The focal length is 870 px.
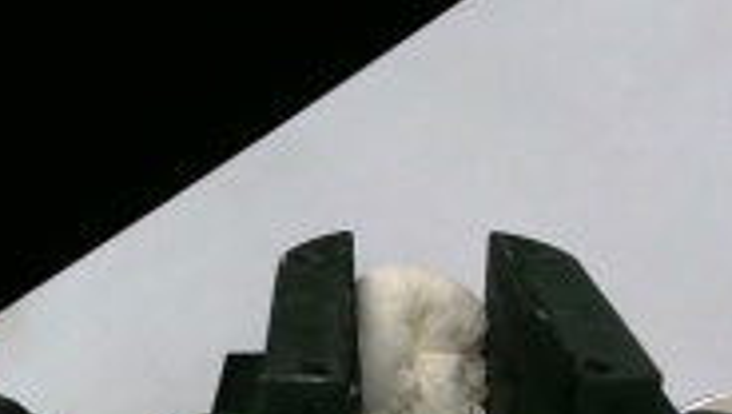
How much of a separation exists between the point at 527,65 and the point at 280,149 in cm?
14.8

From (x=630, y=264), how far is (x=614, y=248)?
0.49 inches

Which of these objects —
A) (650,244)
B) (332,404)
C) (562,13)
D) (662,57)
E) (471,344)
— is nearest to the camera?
(332,404)

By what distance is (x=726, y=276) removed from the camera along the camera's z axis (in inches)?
11.57

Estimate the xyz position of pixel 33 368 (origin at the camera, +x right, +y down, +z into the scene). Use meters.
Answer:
(-0.170, 0.083, 0.435)

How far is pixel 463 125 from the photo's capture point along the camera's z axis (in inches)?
17.29

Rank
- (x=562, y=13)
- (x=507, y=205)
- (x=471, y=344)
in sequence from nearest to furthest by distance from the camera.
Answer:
1. (x=471, y=344)
2. (x=507, y=205)
3. (x=562, y=13)

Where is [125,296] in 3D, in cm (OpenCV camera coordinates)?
(-12.7, 4.7, 45.1)

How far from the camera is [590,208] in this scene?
0.349m

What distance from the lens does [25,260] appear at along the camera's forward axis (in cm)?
105.3

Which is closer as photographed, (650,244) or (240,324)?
(650,244)

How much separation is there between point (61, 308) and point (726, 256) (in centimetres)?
33.9

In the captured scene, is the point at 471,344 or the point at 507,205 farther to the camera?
the point at 507,205

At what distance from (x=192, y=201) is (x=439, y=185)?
164 millimetres

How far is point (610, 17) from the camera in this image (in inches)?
18.10

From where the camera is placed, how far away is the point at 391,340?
0.095 m

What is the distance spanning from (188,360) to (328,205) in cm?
10.5

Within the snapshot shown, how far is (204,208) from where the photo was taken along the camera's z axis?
1.604 feet

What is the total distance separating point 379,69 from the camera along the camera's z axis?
53.0 centimetres

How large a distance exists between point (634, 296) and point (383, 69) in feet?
0.869

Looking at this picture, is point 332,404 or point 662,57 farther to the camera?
point 662,57

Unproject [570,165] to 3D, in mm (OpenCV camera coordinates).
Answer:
(88, -18, 376)

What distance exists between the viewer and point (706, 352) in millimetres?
273
